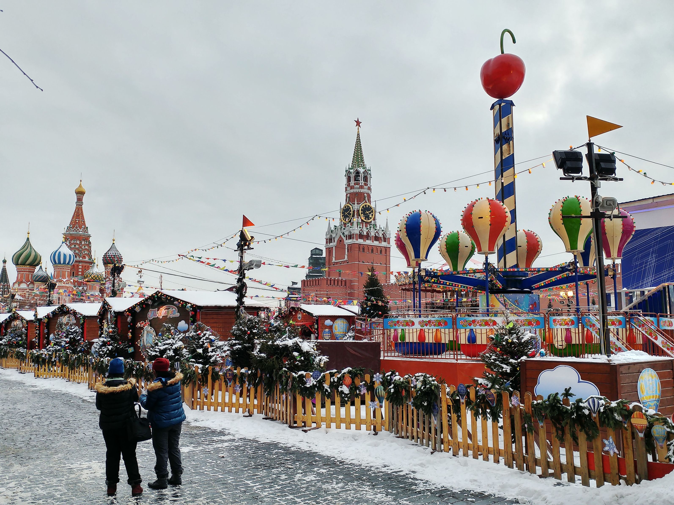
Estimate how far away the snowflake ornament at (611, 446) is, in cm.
610.2
